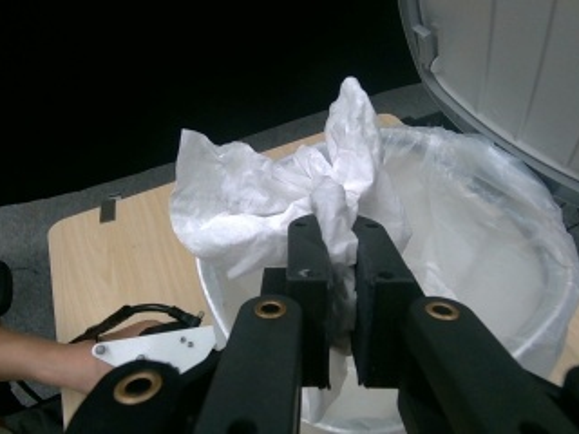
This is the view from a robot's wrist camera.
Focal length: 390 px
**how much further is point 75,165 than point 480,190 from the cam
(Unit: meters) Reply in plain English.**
The extra depth of point 75,165 over point 480,190 is 0.994 m.

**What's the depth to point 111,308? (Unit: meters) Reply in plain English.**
From the look of it, point 111,308 is 0.482 m from the camera.

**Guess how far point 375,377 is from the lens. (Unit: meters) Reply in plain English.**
Along the camera's viewing axis, point 375,377 is 0.076 m out.

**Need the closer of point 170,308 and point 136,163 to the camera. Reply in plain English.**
When point 170,308 and point 136,163 are compared by distance to the camera, the closer is point 170,308.

